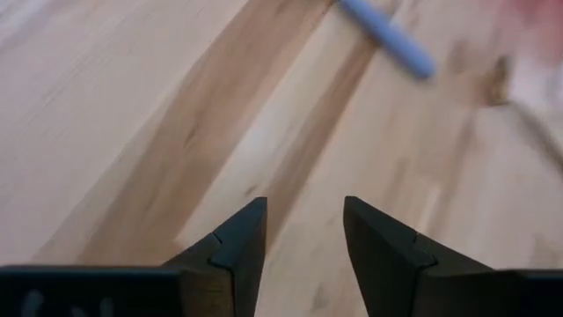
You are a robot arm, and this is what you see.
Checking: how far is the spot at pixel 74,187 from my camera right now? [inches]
The z-distance from the camera to the spot at pixel 74,187 is 5 inches.
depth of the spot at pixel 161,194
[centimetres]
Measured from the camera, the spot at pixel 161,194 is 13 centimetres away.
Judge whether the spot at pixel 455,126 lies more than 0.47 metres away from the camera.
no
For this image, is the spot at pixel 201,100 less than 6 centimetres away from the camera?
no
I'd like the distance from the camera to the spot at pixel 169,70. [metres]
From where the picture was taken, the spot at pixel 169,70 is about 0.15 metres away.
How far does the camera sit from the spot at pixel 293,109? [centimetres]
The distance from the camera to the spot at pixel 293,109 is 17 centimetres.
